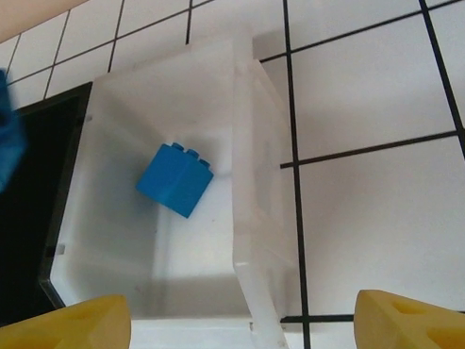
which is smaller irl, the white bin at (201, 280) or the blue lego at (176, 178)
The blue lego.
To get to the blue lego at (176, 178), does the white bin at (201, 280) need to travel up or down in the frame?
Up.
